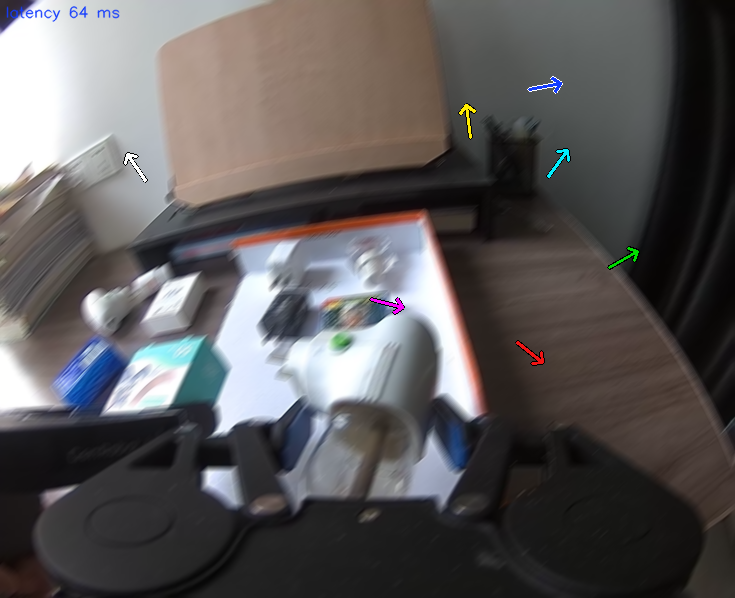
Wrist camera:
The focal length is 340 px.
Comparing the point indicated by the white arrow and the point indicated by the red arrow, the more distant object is the point indicated by the white arrow.
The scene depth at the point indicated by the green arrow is 580 millimetres.
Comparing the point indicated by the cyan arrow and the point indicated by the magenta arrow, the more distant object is the point indicated by the cyan arrow.
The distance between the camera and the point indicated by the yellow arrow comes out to 465 millimetres.
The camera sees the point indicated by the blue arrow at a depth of 415 millimetres.
